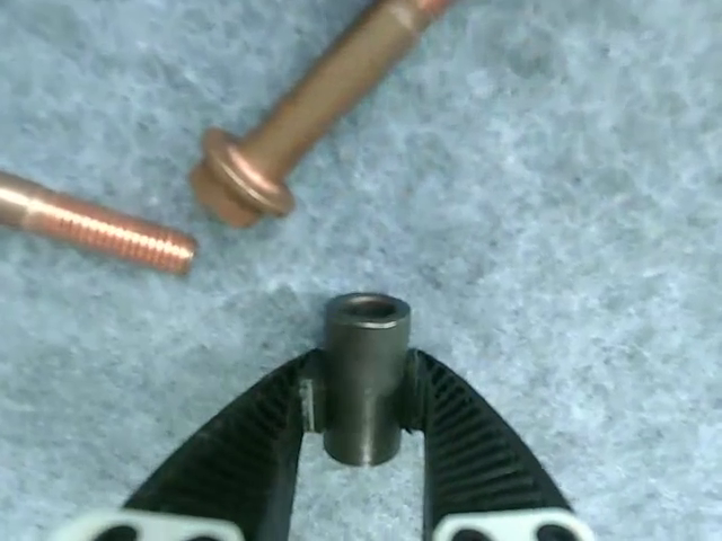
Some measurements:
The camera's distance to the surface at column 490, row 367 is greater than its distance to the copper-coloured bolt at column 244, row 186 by 3.5 cm.
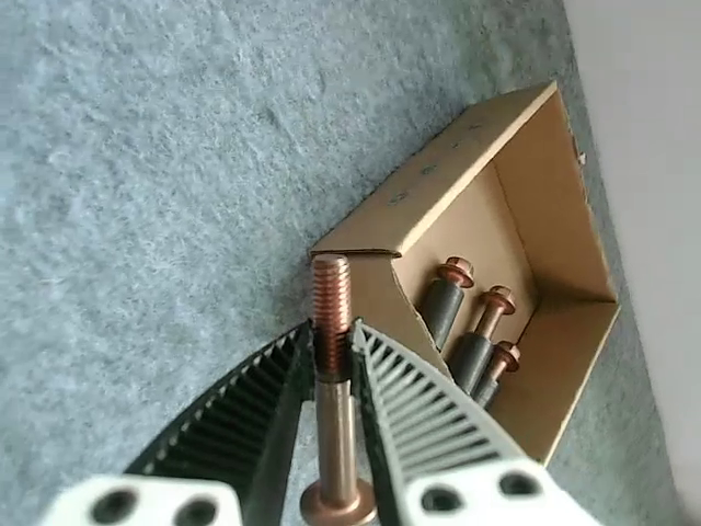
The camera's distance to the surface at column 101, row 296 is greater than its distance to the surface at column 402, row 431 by 6.4 cm.
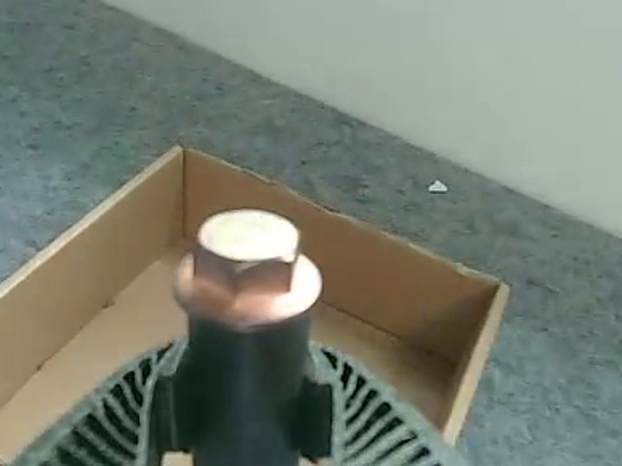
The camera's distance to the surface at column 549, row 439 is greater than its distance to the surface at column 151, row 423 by 19.2 cm.
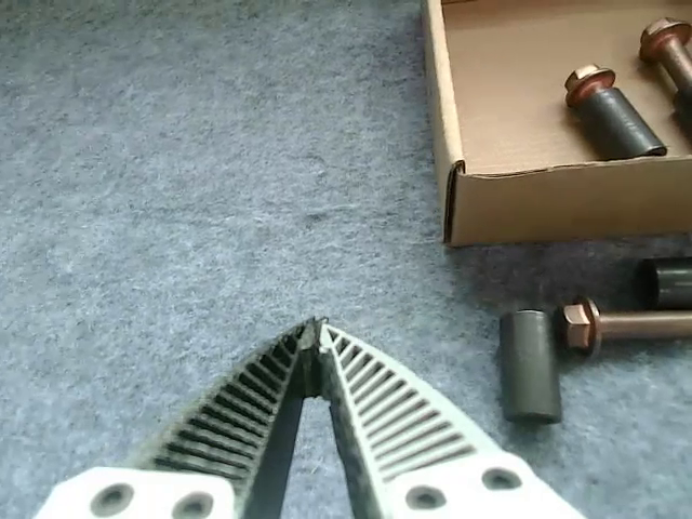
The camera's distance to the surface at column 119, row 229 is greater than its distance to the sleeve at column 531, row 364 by 7.4 cm.
